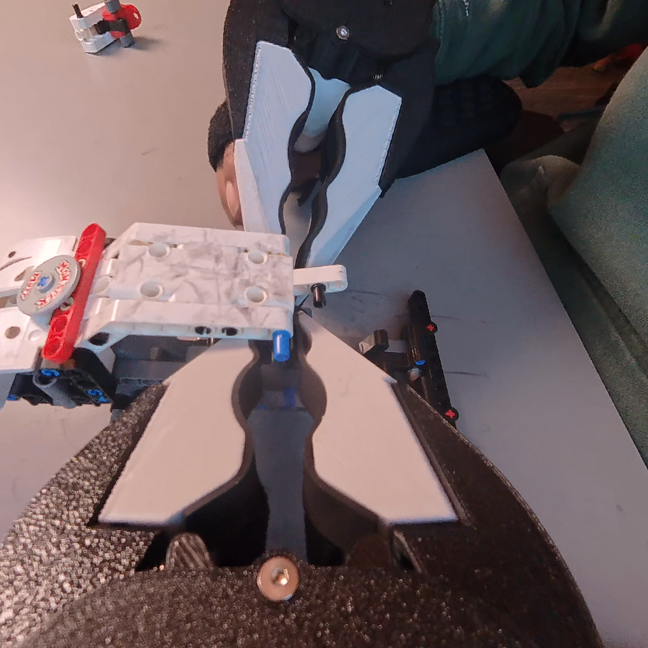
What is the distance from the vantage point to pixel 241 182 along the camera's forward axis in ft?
0.488

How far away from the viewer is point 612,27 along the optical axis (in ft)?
1.002

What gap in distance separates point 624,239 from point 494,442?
0.404 ft

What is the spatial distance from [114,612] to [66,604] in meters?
0.010

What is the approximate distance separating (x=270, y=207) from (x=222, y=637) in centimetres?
13.8

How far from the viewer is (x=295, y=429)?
6.91 inches

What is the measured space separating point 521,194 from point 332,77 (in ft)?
0.610

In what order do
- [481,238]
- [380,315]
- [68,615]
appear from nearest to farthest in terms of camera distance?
[68,615] → [380,315] → [481,238]

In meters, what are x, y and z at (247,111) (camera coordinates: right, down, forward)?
(-0.032, -0.084, 0.148)

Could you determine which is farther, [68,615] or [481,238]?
[481,238]

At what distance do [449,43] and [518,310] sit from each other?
0.635ft

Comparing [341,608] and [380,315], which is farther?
[380,315]

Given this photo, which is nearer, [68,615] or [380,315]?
[68,615]

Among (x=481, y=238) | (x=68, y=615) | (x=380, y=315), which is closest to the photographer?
(x=68, y=615)

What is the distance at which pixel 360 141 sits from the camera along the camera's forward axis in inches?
6.33

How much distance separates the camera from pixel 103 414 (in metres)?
0.166

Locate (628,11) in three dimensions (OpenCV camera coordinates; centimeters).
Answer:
(21.0, -21.7, 29.4)

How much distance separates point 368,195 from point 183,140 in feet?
0.666

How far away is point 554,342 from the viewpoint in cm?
22.3

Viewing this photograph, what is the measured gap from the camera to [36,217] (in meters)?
0.228

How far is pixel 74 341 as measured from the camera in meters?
0.098

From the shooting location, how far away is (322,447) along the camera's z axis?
3.02 inches

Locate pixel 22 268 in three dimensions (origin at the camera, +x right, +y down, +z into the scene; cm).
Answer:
(-10.2, -1.8, 11.2)
